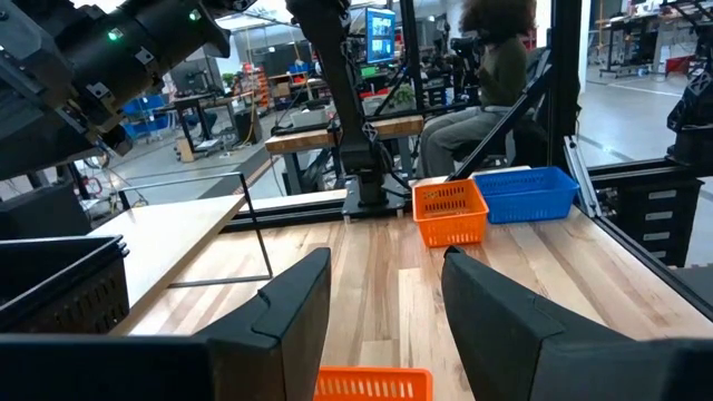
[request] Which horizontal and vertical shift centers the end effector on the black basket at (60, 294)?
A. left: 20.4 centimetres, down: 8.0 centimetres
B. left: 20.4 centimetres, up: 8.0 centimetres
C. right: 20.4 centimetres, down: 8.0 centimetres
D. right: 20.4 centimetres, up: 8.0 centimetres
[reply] A
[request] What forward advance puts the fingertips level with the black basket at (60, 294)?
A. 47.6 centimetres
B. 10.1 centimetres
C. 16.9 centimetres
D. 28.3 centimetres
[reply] B
